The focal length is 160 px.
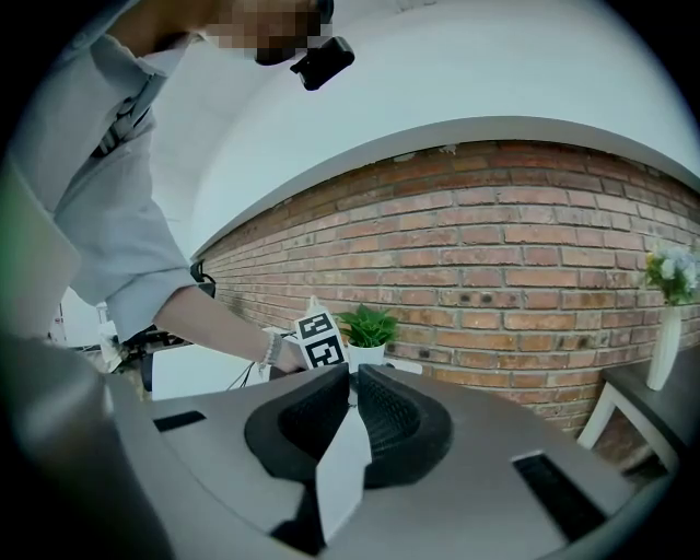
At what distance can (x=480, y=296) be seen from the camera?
0.386 metres

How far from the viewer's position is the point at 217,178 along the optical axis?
142.5 centimetres

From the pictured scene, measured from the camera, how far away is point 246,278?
1.161 m

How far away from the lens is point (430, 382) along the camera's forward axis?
0.072 meters

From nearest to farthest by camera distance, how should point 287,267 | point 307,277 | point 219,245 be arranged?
point 307,277 < point 287,267 < point 219,245

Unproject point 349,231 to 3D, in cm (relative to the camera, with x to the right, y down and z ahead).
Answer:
(-0.4, -18.8, 62.4)

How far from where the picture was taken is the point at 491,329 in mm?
365

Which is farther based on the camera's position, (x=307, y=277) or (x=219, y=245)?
(x=219, y=245)

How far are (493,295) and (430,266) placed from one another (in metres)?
0.199

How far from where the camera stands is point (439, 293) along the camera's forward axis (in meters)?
0.449

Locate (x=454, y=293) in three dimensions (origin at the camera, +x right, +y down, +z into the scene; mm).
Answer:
(297, 39, 426)

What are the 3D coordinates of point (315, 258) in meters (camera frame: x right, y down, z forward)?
(-0.156, -0.095, 0.726)

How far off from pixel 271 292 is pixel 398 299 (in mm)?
760

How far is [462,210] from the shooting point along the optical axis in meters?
0.413

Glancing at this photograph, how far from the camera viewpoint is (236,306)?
4.268ft

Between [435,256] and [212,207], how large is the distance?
6.874 ft

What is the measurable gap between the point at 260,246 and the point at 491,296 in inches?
48.03

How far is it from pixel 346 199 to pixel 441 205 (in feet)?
1.199

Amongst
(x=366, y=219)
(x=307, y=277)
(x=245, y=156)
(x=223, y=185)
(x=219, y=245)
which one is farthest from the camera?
(x=219, y=245)

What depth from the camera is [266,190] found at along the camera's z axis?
729 mm

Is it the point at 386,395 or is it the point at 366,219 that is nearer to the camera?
the point at 386,395

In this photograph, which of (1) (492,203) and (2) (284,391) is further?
(1) (492,203)

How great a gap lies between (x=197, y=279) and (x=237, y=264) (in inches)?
15.52
